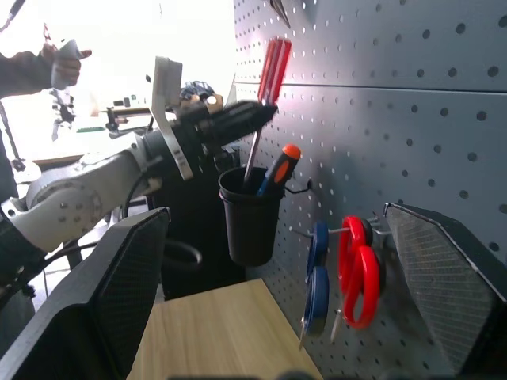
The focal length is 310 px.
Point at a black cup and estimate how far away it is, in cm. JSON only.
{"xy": [256, 245], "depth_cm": 39.5}
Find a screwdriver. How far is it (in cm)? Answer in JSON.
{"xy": [280, 170], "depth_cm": 35.8}
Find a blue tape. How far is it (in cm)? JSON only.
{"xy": [319, 284], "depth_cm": 25.6}
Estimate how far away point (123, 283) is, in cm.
7.1
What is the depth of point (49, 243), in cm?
27.3
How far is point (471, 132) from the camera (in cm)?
18.3
